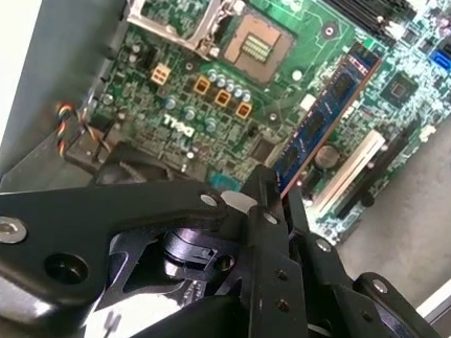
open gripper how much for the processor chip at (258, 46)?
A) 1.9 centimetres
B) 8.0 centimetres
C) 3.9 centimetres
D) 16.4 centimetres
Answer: C)
